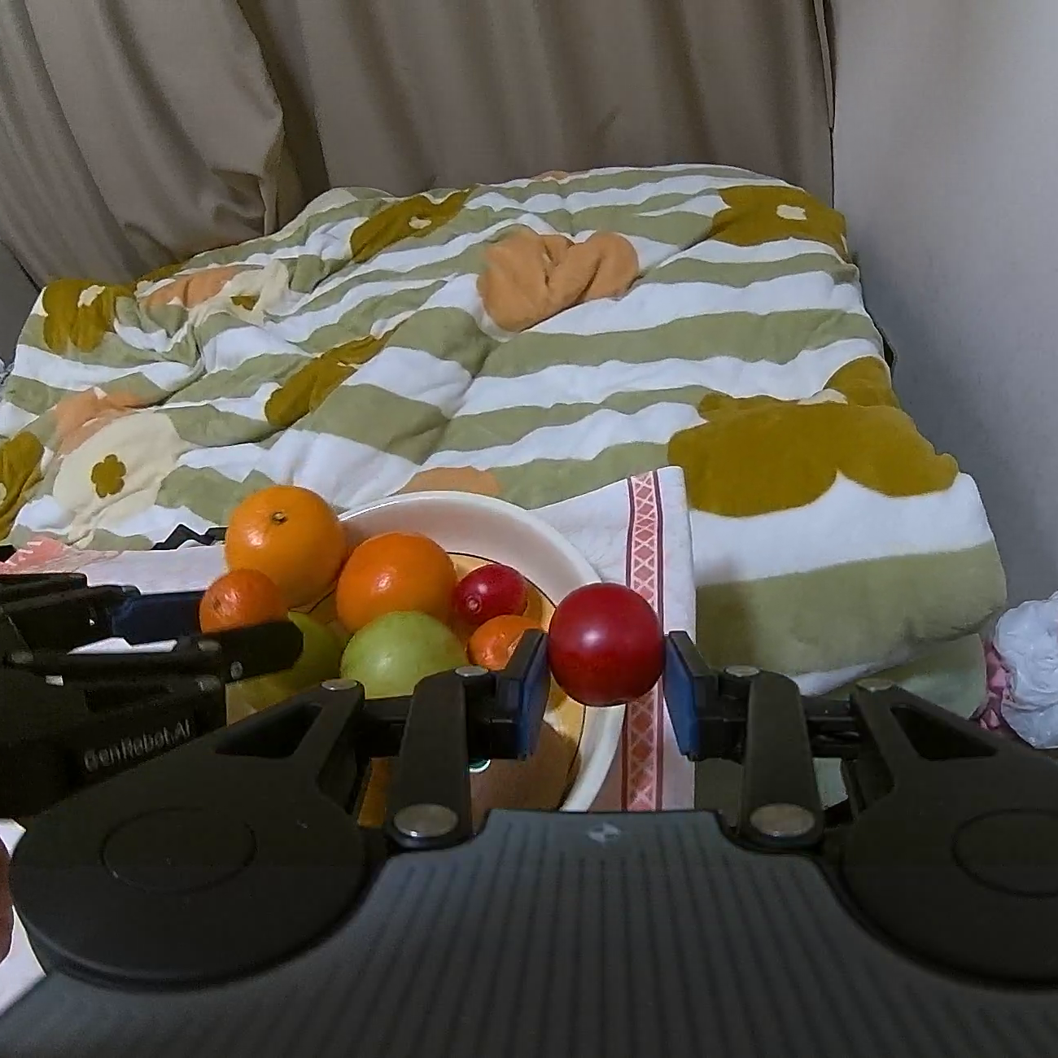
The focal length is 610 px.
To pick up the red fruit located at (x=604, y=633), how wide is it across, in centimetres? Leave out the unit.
2.6
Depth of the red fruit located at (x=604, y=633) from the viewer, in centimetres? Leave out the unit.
13.3
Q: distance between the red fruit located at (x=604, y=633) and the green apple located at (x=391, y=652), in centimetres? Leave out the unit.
11.0
